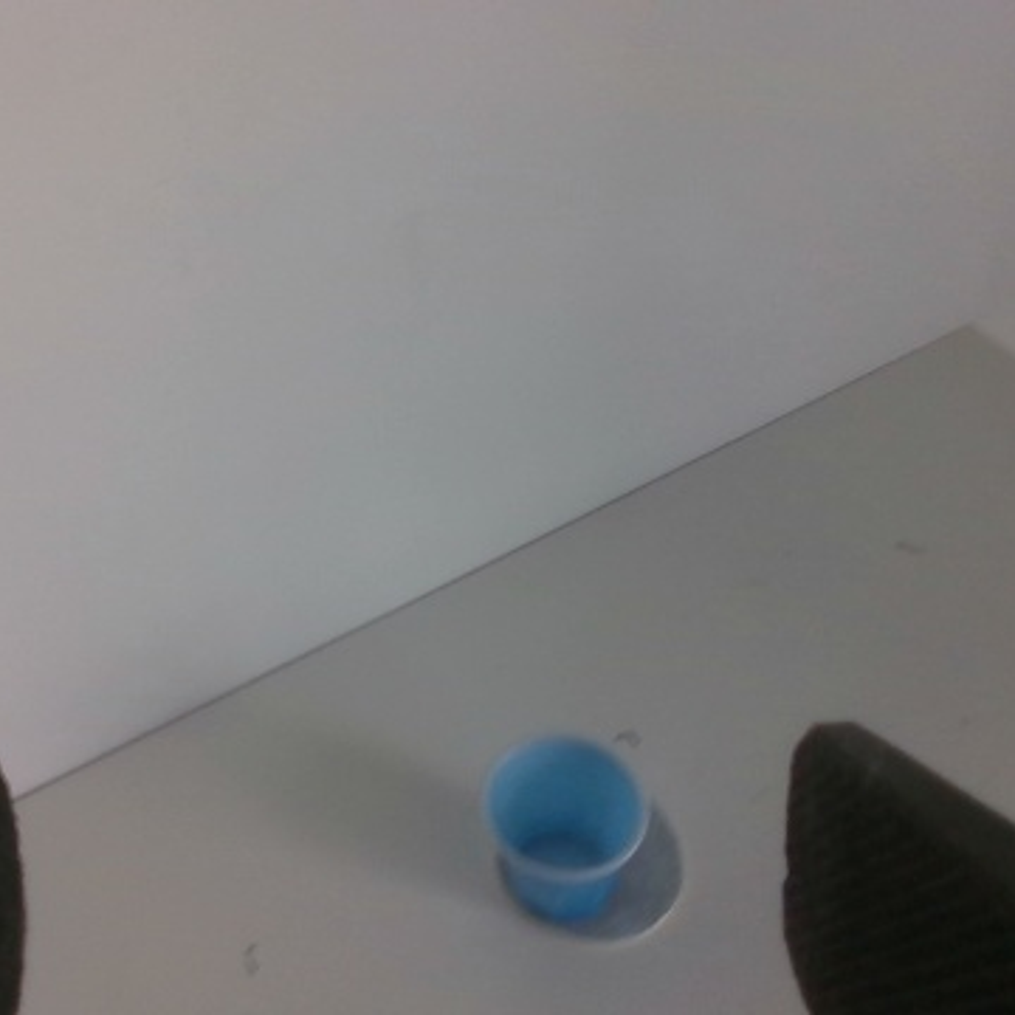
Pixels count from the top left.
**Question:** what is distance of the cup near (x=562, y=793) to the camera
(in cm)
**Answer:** Roughly 62.8 cm.

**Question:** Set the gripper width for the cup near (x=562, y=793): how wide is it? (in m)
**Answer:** Roughly 0.073 m.

